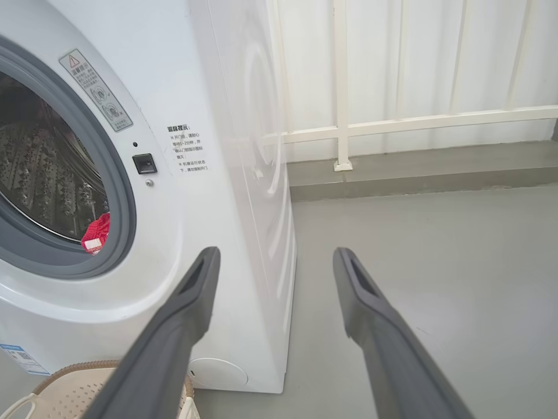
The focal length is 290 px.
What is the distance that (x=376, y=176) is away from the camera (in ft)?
3.285

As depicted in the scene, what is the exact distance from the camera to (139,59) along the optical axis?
225mm

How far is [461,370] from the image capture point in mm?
499

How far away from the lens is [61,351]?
49.2 centimetres

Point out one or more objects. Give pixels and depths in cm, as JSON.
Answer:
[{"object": "white railing", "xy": [419, 122], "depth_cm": 94.9}, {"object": "low grey kerb", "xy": [447, 175], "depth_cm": 94.3}]

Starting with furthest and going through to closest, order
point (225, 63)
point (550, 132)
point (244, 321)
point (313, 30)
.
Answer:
1. point (550, 132)
2. point (313, 30)
3. point (244, 321)
4. point (225, 63)

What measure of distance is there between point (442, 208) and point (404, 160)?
25.0 cm

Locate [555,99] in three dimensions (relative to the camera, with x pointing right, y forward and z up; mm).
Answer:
(946, 961, 374)

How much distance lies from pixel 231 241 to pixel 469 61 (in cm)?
104.4

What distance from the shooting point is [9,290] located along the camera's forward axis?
434 millimetres

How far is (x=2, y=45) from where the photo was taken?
9.55 inches

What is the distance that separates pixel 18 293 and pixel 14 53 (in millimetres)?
390

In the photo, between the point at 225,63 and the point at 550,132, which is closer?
the point at 225,63

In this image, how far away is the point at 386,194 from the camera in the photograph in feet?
3.285

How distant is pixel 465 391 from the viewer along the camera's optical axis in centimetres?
47.2

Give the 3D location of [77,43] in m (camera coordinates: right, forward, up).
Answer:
(-0.180, 0.237, 0.149)

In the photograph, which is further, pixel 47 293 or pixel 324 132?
pixel 324 132

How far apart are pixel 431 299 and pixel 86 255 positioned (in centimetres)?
68.0
